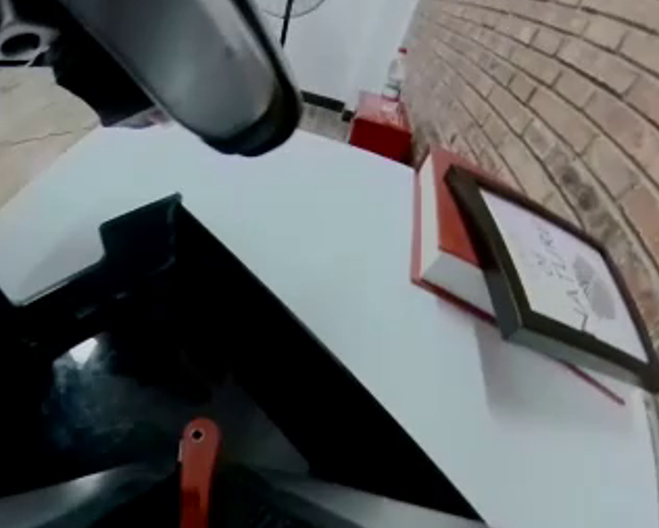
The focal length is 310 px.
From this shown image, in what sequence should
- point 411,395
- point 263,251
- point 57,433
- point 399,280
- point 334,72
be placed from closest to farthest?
point 57,433 → point 411,395 → point 263,251 → point 399,280 → point 334,72

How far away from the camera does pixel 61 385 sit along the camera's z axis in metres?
0.097

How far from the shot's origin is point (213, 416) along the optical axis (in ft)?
0.398

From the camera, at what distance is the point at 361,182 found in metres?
0.296

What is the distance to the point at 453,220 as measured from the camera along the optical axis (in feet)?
0.764

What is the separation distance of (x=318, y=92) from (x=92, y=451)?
99.26 inches

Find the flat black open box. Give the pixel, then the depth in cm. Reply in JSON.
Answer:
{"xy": [82, 362], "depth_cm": 10.9}

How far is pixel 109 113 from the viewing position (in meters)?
0.112

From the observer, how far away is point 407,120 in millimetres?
1195

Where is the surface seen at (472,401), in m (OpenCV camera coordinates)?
(0.090, 0.077, 0.184)

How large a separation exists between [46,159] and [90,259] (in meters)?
1.537

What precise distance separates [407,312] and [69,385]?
199mm

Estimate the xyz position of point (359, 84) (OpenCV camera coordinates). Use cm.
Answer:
(27.1, -124.5, 219.8)

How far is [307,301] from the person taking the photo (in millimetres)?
185

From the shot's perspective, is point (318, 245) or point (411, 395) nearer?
point (411, 395)

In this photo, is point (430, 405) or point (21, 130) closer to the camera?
point (430, 405)

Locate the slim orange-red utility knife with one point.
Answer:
[192,516]

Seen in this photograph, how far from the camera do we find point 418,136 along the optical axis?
1.319 meters

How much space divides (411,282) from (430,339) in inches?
1.70
